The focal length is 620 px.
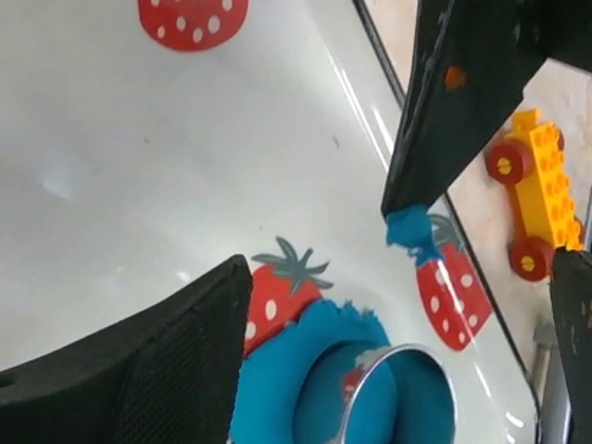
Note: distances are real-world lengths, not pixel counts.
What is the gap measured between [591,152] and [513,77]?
0.344 metres

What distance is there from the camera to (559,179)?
372 mm

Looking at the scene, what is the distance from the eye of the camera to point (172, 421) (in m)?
0.101

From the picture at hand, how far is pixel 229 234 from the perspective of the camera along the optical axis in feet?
0.813

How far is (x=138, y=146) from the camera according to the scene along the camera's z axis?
0.226m

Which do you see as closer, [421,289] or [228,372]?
[228,372]

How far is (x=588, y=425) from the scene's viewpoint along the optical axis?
0.381ft

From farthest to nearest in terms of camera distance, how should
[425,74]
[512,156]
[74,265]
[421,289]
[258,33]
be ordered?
[512,156]
[421,289]
[258,33]
[74,265]
[425,74]

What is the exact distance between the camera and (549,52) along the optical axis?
18.6 cm

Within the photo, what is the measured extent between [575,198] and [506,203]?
106 millimetres

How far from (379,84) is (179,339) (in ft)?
0.745

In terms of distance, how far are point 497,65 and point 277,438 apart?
0.166 meters

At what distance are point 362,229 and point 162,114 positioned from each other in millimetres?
109

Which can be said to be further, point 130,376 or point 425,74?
point 425,74

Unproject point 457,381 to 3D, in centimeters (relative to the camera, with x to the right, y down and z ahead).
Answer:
(8.8, 8.7, 33.5)

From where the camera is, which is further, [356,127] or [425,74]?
[356,127]

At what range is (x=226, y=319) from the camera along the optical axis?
0.130 meters

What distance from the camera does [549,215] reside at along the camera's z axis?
0.368 meters

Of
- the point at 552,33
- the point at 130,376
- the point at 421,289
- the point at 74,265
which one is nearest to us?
the point at 130,376

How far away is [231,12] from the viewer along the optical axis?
0.826 ft

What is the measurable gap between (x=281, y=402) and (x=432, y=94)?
0.149 m

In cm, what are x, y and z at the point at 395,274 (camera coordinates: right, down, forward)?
(5.0, 2.6, 30.8)

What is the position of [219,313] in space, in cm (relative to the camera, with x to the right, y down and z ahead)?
(-1.4, 1.7, 12.5)
